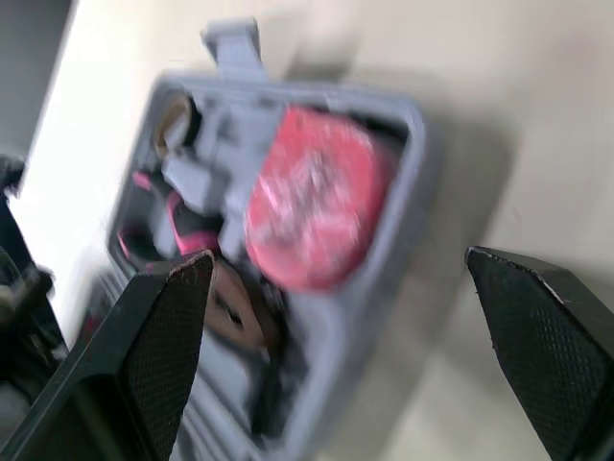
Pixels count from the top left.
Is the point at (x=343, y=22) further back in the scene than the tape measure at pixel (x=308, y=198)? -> yes
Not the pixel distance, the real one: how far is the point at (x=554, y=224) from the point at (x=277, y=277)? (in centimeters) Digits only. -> 7.9
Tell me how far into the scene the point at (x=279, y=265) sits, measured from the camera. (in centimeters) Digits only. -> 12.4
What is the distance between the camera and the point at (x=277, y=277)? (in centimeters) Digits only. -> 12.3
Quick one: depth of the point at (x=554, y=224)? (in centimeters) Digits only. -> 8.9
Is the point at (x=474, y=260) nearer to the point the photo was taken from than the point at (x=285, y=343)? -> yes
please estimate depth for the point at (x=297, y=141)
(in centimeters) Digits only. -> 12.9
